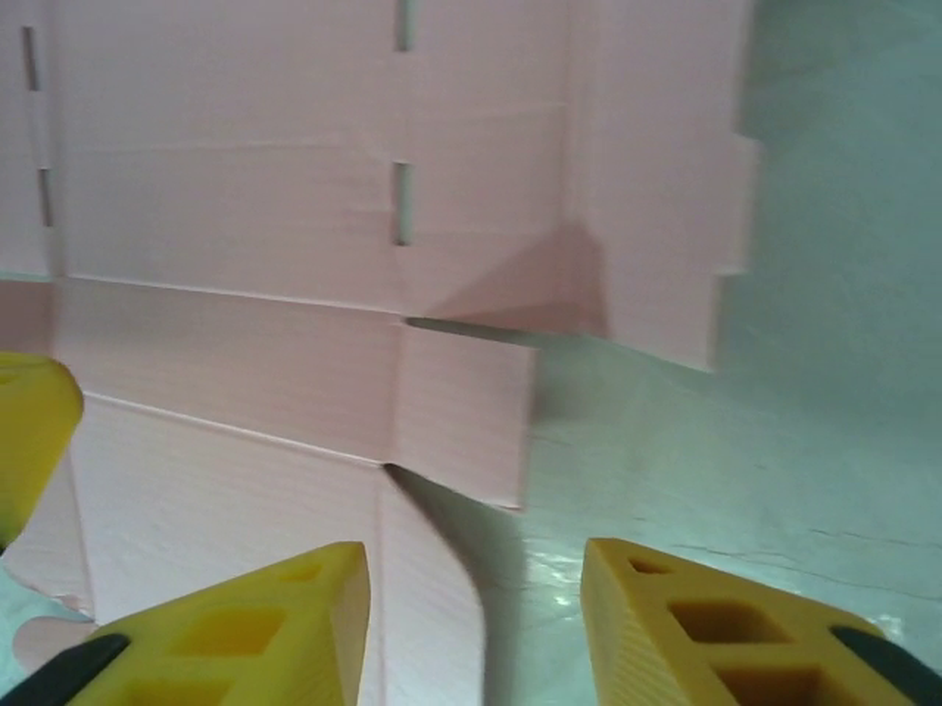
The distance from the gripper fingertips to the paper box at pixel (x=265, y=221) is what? 11.6 cm
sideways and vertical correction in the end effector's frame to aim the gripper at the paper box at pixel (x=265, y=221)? left 5.8 cm, then up 3.4 cm
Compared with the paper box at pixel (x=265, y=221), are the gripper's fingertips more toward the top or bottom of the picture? bottom
